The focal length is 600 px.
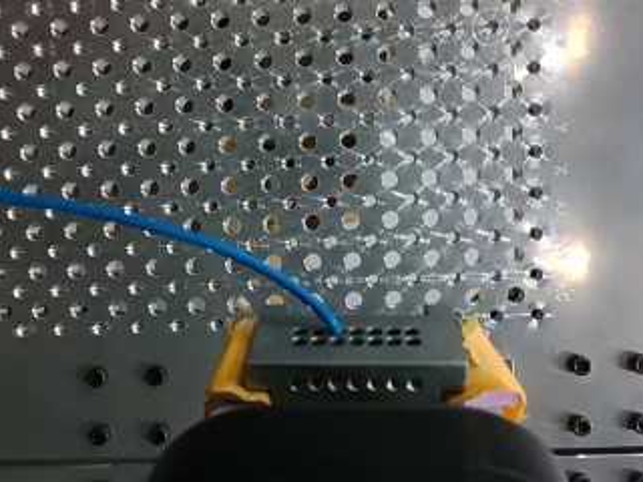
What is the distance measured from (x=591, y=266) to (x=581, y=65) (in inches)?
3.81

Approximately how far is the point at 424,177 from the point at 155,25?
0.151m

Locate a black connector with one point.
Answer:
[354, 352]

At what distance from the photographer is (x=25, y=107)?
1.020 feet

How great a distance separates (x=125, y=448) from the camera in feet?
1.030

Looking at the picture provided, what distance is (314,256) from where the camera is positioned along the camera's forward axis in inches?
11.90

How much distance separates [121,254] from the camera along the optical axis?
0.310 meters

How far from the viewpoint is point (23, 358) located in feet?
1.038

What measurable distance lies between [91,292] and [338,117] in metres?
0.153

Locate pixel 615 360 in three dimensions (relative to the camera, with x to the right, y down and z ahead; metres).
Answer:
(0.145, 0.059, 0.293)

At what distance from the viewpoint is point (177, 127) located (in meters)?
0.305

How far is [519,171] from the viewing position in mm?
294

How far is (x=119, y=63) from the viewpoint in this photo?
306mm

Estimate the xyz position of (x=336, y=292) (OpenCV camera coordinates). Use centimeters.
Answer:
(0.8, 2.6, 30.3)

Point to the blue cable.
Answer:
[127,217]

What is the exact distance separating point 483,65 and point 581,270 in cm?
11.1
